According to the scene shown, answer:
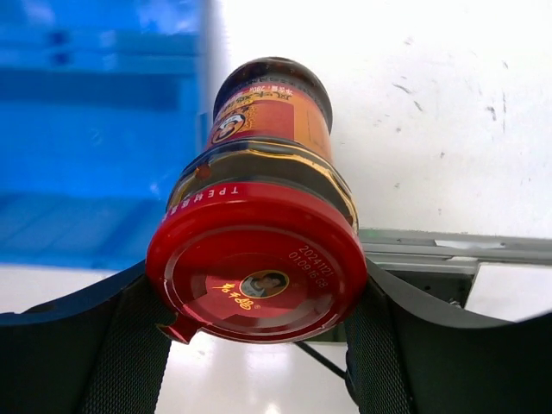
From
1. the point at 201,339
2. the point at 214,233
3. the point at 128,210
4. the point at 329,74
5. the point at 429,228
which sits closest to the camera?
the point at 214,233

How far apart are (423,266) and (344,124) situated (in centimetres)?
18.9

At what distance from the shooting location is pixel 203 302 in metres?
0.103

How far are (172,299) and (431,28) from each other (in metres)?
0.299

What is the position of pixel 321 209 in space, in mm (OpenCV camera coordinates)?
(12, -1, 87)

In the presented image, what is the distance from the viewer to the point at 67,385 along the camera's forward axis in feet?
0.225

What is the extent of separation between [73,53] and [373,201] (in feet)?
1.006

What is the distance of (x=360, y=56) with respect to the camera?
289 mm

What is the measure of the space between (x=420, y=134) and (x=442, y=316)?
280mm

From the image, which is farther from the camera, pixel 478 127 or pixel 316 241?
pixel 478 127

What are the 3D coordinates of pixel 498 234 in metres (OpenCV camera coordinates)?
(0.238, 0.024, 0.357)

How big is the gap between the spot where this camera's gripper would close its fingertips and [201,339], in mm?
322

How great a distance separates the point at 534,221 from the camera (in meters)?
0.350

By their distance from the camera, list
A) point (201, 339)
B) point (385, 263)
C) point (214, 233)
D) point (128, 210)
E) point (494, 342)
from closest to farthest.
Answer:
point (494, 342), point (214, 233), point (128, 210), point (385, 263), point (201, 339)

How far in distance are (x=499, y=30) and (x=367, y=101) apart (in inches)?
4.66

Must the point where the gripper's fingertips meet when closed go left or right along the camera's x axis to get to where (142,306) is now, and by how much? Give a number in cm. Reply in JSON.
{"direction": "left", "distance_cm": 3.5}

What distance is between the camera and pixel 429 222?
1.159 ft

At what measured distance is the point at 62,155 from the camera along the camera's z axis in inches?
12.88

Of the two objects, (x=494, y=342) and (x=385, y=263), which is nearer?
(x=494, y=342)

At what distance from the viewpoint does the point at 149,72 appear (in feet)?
0.964

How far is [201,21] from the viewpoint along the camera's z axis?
278mm

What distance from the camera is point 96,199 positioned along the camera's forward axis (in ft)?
1.121

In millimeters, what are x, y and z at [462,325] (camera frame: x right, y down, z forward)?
(34, 21, 62)

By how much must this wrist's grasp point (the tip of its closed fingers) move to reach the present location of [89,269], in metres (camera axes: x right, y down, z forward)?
(-0.133, 0.026, 0.100)

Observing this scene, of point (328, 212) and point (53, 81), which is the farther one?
point (53, 81)

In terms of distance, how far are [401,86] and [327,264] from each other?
26.0 cm

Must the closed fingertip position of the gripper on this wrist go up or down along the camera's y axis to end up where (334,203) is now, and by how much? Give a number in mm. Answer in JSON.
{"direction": "up", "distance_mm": 19}
